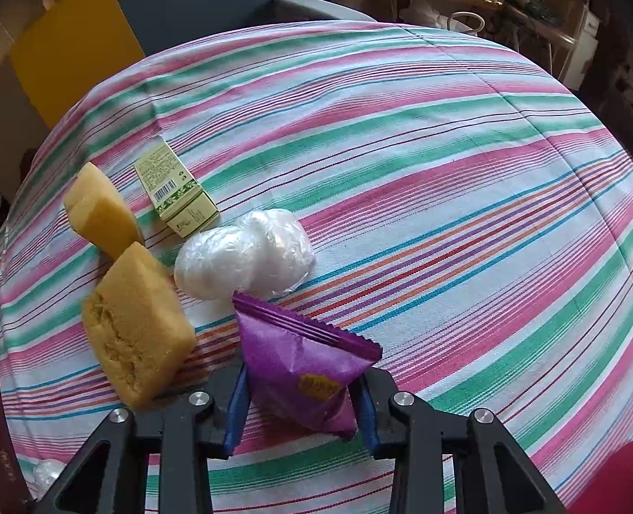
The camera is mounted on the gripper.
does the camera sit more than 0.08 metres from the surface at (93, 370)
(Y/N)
Y
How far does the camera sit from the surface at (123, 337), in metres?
0.106 metres
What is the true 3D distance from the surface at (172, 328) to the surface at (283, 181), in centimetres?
10.9 centimetres
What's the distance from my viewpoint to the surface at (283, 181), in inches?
6.6 inches
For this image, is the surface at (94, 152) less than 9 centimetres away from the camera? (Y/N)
N
